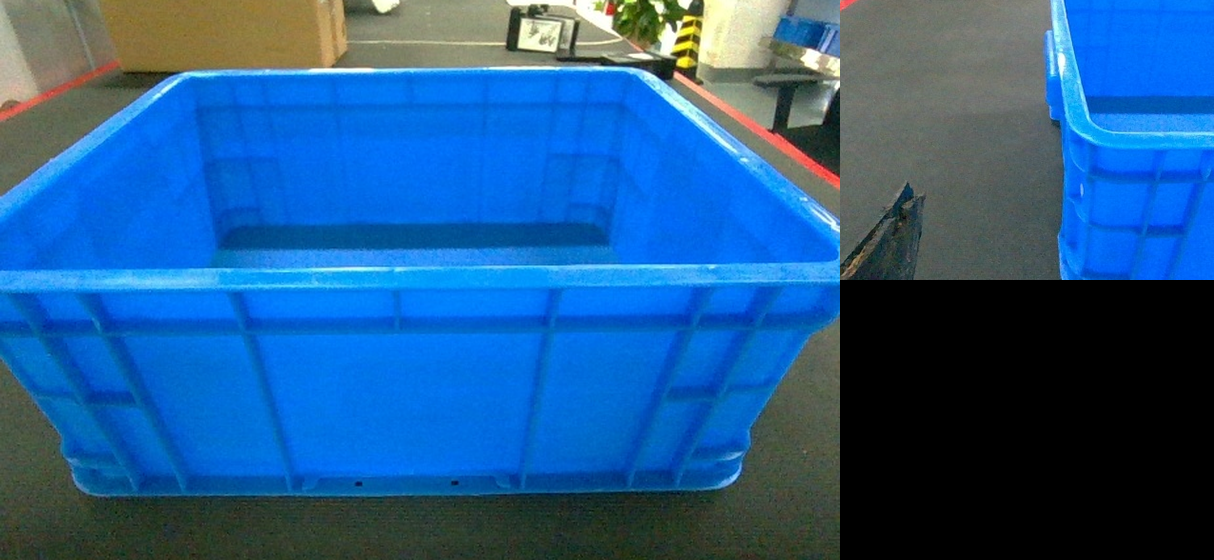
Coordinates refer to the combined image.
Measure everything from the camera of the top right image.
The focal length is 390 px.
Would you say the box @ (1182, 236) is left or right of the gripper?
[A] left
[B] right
B

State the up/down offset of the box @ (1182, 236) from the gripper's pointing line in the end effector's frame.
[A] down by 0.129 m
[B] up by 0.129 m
A

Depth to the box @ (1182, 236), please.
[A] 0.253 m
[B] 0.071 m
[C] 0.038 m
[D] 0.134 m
A

